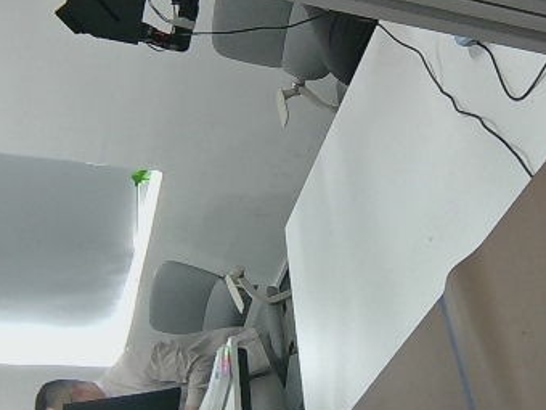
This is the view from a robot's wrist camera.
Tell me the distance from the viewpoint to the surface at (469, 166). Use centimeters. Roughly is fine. 100 cm or so.
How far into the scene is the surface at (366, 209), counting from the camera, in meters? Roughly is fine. About 1.34 m.
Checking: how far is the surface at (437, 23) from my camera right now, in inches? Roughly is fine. Somewhere near 19 in.
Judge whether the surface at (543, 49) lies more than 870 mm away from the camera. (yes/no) no
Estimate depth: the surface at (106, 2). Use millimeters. Looks like 1211 mm.
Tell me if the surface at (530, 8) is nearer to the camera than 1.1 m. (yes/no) yes
